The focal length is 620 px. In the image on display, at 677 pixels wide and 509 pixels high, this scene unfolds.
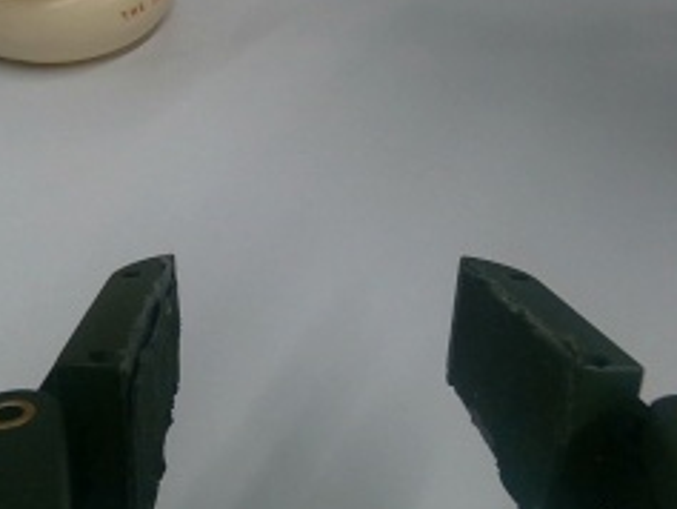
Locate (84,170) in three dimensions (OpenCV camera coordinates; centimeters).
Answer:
(-9.4, -3.1, 22.0)

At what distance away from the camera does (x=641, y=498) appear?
71 millimetres

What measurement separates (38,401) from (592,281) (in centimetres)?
20.0

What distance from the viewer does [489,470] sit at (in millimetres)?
177

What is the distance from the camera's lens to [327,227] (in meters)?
0.22

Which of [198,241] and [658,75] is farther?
[658,75]

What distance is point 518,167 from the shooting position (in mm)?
256

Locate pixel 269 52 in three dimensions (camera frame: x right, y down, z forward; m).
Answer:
(-0.032, -0.090, 0.279)

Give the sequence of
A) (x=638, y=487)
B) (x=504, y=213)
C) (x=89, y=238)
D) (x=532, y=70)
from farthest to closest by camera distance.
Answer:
1. (x=532, y=70)
2. (x=504, y=213)
3. (x=89, y=238)
4. (x=638, y=487)

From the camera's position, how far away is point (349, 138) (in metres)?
0.25

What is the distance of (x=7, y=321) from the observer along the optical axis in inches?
7.03

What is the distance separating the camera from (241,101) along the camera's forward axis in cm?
25.5

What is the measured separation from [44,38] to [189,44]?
0.06 metres

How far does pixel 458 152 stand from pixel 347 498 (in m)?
0.15

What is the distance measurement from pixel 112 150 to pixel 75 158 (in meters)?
0.01

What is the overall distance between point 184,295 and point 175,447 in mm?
50

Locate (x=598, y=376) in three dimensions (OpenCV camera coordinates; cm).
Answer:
(2.9, 1.4, 7.5)

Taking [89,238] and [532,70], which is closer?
[89,238]

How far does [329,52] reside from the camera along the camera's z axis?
0.934 feet

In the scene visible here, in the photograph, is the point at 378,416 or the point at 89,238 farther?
the point at 89,238

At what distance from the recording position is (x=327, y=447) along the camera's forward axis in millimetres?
173

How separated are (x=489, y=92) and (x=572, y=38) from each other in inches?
2.70

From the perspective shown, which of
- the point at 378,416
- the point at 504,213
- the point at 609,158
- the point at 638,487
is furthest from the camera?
the point at 609,158
